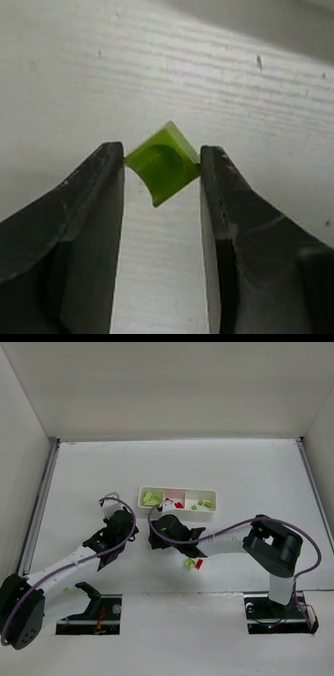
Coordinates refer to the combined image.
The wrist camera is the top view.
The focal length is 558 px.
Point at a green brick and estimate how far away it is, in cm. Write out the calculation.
Position in the image: (164, 162)
Edge pixels: (145, 139), (182, 187)
Apparent size = √((182 − 145)² + (187 − 139)²) = 61 px
Actual size ≈ 1.6 cm
Depth = focal length × actual size ÷ apparent size = 558 × 1.6 ÷ 61 = 14.6 cm
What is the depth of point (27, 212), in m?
0.096
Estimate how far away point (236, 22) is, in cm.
22.7
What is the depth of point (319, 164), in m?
0.233
